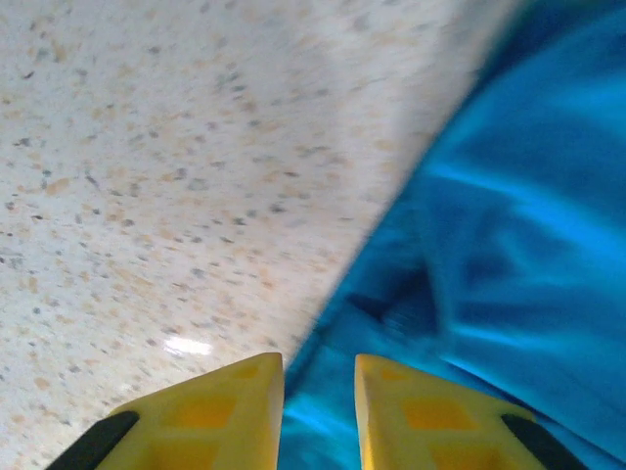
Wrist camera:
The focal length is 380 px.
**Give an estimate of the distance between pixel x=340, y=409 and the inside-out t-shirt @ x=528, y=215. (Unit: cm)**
roughly 8.5 centimeters

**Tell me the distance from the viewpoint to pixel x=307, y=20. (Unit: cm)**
roughly 10.4 centimeters

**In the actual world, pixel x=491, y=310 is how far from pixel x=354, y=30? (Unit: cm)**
roughly 9.4 centimeters

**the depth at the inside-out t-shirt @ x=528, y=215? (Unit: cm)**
roughly 11.7 centimeters

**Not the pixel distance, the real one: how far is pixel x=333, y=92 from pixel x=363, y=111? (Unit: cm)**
roughly 1.0 centimeters

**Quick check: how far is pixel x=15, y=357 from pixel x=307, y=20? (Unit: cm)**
roughly 14.2 centimeters

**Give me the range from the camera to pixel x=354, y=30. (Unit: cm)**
roughly 10.6 centimeters

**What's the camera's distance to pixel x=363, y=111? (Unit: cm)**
roughly 11.2 centimeters

